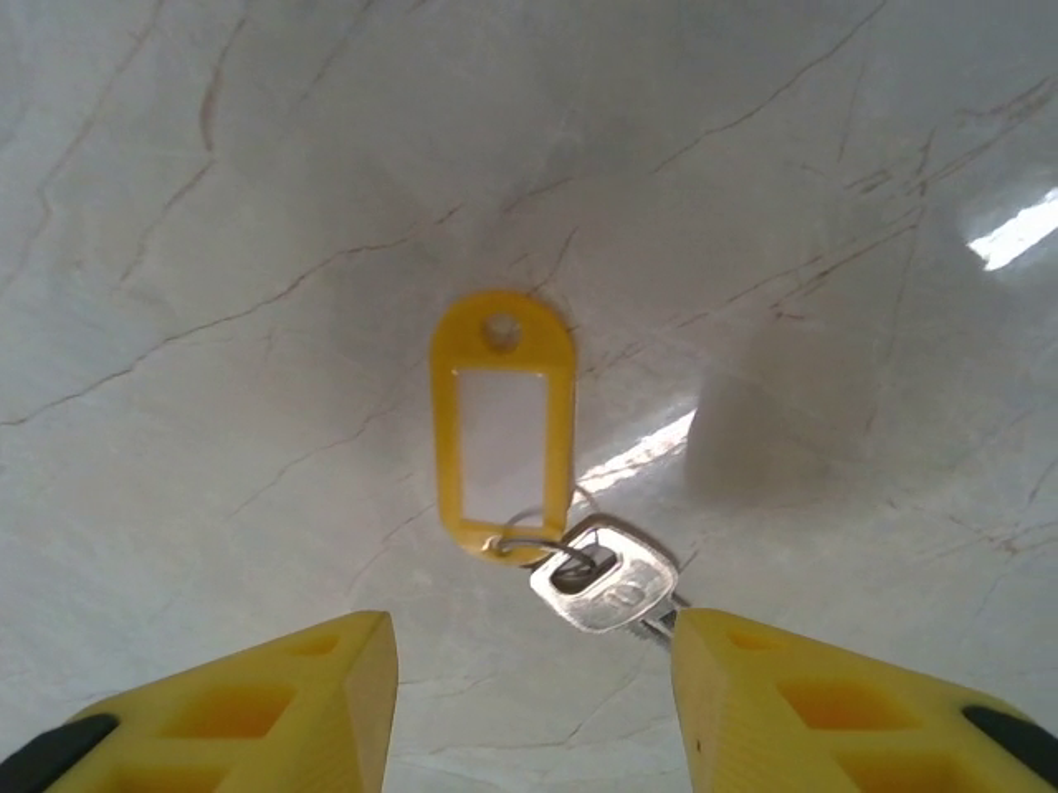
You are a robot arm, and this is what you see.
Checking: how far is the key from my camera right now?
11.7 cm

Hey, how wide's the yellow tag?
2.3 cm

